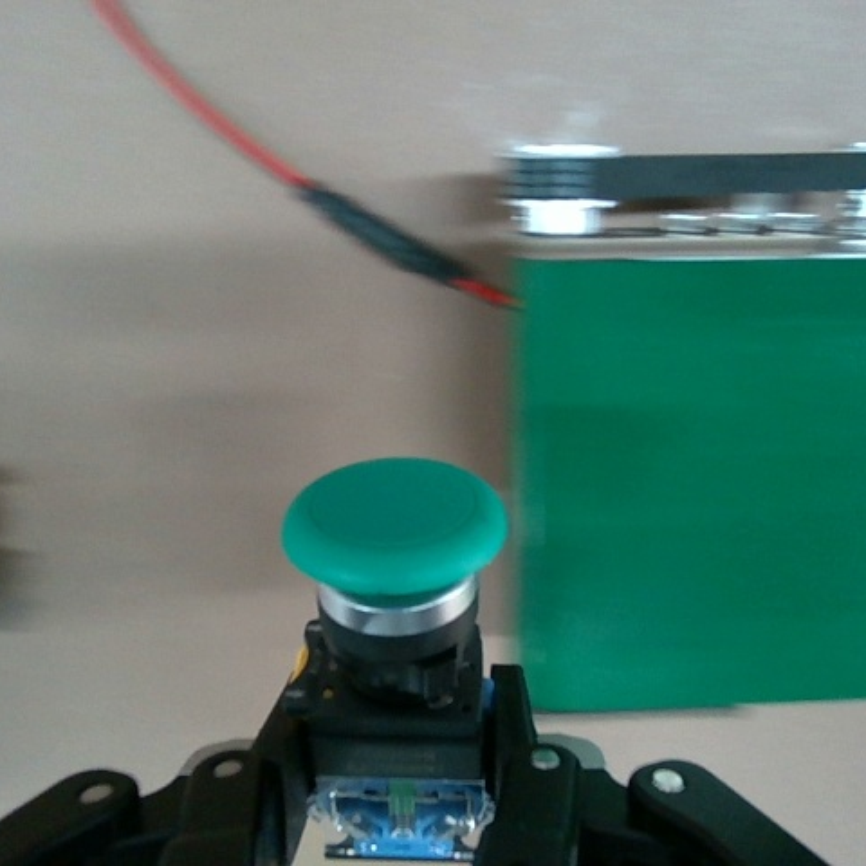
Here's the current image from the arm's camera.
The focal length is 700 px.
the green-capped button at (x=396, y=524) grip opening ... 3.9 centimetres
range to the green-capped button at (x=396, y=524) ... 12.0 centimetres
